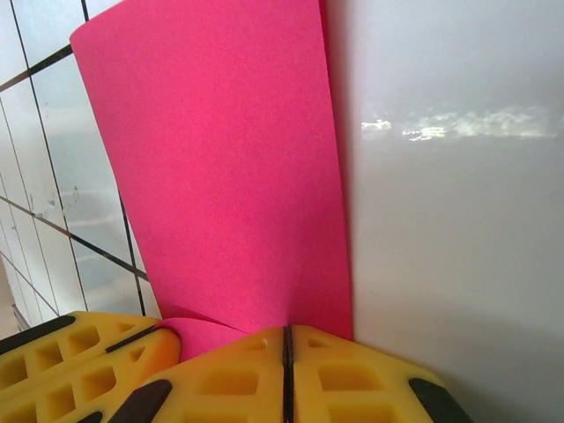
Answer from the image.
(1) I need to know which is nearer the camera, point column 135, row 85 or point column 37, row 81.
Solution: Point column 135, row 85
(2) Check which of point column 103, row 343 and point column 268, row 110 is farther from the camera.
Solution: Point column 103, row 343
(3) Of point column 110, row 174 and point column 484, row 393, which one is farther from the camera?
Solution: Point column 110, row 174
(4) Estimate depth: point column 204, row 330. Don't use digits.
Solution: Five inches
